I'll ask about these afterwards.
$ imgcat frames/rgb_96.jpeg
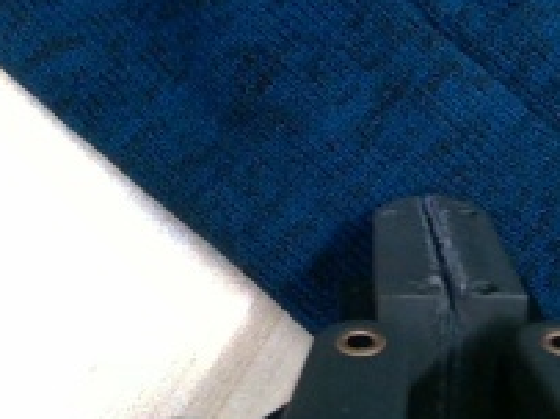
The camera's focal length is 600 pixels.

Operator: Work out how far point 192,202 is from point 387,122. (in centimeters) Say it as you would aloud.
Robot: four centimetres
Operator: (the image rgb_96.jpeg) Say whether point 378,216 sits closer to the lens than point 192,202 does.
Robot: yes
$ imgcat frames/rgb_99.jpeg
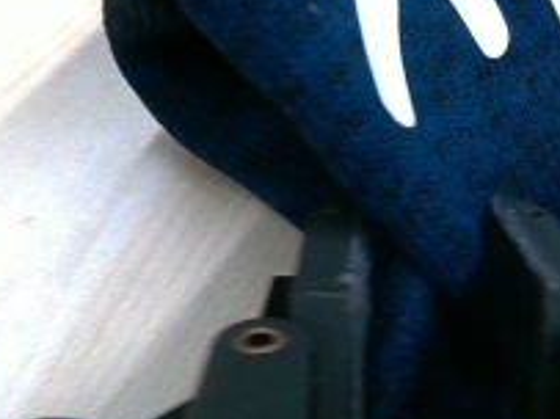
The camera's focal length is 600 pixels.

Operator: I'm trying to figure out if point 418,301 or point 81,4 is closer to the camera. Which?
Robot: point 418,301
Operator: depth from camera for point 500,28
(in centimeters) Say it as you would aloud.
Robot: eleven centimetres
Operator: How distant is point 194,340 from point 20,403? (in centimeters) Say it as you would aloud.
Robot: three centimetres
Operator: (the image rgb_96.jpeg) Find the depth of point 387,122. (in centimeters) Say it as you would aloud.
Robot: twelve centimetres
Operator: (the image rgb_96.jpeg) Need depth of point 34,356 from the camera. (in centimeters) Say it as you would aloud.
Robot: twelve centimetres
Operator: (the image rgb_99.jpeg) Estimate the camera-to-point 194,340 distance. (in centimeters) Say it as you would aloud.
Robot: eleven centimetres
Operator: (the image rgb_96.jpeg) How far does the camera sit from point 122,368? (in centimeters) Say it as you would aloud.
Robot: eleven centimetres
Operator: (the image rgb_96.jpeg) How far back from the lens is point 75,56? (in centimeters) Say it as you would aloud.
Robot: thirteen centimetres
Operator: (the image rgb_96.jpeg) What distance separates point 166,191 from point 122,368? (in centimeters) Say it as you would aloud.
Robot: three centimetres
